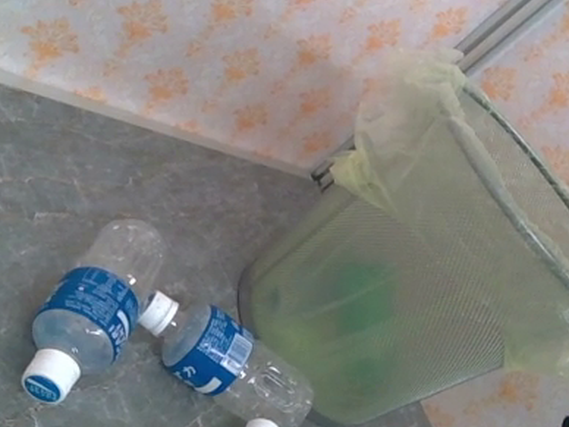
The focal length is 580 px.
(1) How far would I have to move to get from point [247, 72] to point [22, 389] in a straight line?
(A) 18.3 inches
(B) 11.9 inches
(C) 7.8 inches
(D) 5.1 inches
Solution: (A)
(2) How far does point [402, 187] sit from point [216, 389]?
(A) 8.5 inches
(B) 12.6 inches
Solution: (A)
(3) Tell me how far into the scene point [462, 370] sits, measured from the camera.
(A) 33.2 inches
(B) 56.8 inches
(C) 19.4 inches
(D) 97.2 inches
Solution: (C)
